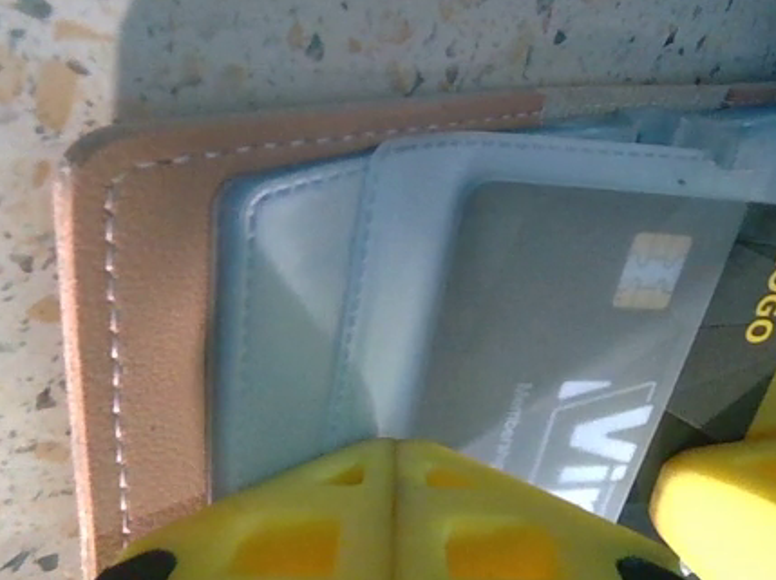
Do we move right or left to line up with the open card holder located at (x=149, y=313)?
Left.
